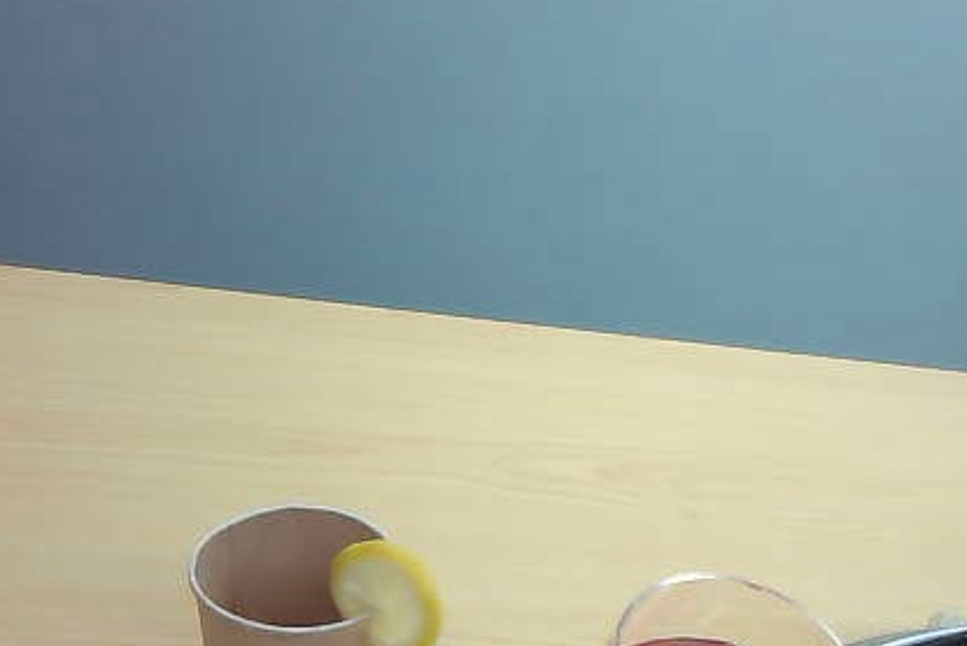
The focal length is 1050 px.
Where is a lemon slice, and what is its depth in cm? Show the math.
Position in the image: (380, 579)
Endpoints: (346, 546), (431, 645)
Apparent size = √((431 - 346)² + (645 - 546)²) = 130 px
True size ≈ 4.9 cm
Distance from the camera = focal length × true size / apparent size = 1050 × 4.9 / 130 = 39.6 cm
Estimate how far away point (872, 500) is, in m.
0.721
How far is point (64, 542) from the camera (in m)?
0.524
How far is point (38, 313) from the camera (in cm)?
69.2
